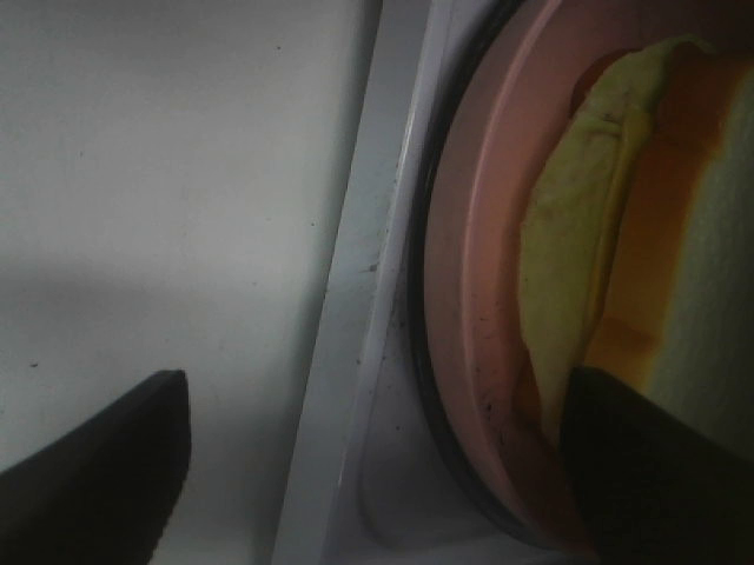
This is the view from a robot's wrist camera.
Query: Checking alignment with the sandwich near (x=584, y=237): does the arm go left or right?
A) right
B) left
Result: A
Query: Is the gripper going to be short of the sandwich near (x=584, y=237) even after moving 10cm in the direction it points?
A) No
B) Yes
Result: A
